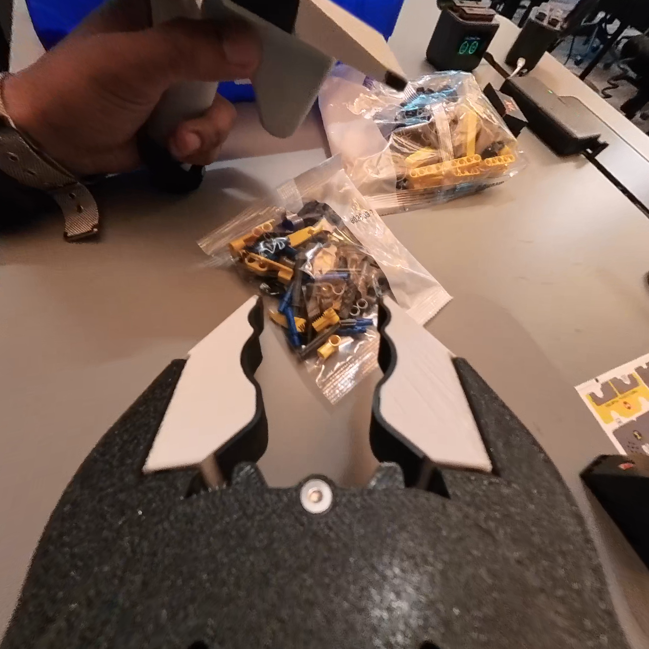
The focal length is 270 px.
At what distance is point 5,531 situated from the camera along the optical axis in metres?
0.113

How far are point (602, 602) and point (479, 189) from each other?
0.309 m

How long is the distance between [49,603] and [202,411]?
0.038 m

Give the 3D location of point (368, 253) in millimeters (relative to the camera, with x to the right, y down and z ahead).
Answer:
(31, -49, 189)

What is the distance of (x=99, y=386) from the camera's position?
0.142m

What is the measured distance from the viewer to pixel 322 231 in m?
0.184

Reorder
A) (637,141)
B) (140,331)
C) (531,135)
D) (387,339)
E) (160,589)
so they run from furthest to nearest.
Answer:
(637,141) → (531,135) → (140,331) → (387,339) → (160,589)

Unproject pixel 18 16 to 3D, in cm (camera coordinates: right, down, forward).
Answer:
(-29.0, -29.2, 25.8)

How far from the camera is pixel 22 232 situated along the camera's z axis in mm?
170

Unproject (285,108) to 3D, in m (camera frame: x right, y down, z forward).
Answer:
(-0.021, -0.120, 0.151)

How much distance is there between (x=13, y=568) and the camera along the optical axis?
0.109m

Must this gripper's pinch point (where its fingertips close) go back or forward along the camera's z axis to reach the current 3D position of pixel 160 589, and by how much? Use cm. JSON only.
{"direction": "back", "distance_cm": 11.2}

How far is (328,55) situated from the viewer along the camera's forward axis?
134 millimetres

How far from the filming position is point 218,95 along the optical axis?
17.4 centimetres

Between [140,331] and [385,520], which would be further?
[140,331]

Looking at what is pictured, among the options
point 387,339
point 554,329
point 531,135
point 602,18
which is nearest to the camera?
point 387,339

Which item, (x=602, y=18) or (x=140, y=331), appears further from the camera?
(x=602, y=18)

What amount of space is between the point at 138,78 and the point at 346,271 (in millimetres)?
142

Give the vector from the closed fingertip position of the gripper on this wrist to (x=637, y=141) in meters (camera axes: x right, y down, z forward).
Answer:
(0.450, -0.249, 0.239)

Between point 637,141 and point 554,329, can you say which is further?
point 637,141

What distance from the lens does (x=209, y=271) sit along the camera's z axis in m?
0.182

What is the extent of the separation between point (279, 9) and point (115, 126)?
10.6 centimetres

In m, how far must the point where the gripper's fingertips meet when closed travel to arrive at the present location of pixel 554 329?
0.191

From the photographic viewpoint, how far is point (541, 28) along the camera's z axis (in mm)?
388

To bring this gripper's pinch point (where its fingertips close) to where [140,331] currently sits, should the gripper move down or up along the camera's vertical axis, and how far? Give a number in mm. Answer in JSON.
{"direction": "down", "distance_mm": 19}

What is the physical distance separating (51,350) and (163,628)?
0.544 feet

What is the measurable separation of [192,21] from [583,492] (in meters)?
0.322
